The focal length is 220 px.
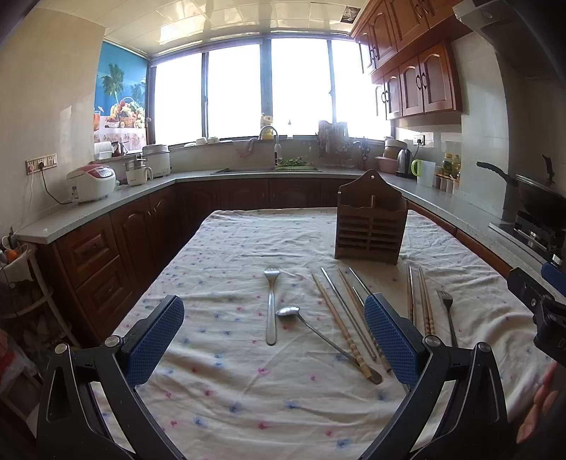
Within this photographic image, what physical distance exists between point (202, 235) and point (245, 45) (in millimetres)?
2263

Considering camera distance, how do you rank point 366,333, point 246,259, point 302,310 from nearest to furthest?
point 366,333
point 302,310
point 246,259

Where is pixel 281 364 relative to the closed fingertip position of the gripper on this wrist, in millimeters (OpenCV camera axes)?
(10, 117, 87)

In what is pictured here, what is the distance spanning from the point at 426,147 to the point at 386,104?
0.492 meters

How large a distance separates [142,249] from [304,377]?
1.249 m

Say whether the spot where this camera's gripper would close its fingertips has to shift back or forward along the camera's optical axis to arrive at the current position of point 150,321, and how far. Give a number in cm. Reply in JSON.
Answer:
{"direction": "back", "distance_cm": 5.3}

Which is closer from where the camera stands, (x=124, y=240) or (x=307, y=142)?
(x=124, y=240)

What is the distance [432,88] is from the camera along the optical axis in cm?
79.8

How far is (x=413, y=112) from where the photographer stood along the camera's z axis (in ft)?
3.489

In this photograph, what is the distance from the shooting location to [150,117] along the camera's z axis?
1.957 meters

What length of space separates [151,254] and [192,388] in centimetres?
126.5

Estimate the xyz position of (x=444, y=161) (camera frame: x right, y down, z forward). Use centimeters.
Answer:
(114.0, -47.0, 105.5)

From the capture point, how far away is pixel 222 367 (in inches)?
8.39

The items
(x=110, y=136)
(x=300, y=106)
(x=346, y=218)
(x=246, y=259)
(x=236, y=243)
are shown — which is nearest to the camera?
(x=346, y=218)

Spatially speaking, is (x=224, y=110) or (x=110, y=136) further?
(x=224, y=110)

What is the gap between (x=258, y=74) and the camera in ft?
5.944

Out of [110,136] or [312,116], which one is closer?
[110,136]

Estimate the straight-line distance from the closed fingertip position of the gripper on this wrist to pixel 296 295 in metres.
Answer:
0.224

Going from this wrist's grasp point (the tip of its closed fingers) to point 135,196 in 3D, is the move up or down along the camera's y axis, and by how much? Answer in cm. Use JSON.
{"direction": "up", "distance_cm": 23.7}

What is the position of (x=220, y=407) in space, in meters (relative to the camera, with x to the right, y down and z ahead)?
(-0.052, 0.176, 0.163)

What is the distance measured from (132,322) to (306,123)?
2152mm

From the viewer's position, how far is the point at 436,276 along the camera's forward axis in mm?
351

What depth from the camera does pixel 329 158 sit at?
1.747m

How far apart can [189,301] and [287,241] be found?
288 mm

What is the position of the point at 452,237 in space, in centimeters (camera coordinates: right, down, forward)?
(55.1, 1.7, 50.1)

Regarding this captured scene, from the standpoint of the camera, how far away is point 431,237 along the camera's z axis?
521 millimetres

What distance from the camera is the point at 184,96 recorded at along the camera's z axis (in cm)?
191.6
